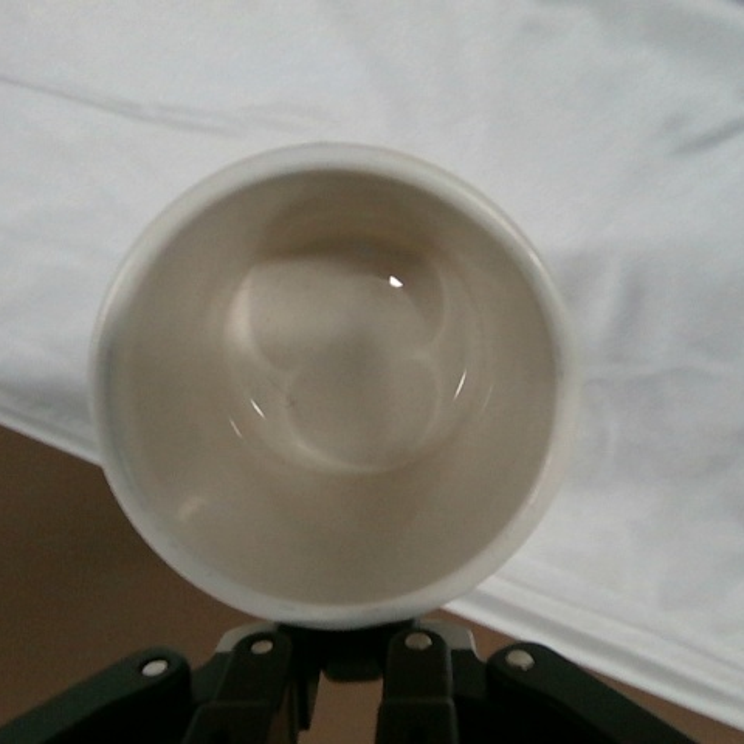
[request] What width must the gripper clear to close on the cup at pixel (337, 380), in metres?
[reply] 0.101 metres.
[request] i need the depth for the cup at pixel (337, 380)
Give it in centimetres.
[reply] 19.1 centimetres.
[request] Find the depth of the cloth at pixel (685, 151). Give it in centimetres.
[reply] 31.1 centimetres.
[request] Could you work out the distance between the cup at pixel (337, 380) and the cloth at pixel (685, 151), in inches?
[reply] 9.4 inches.
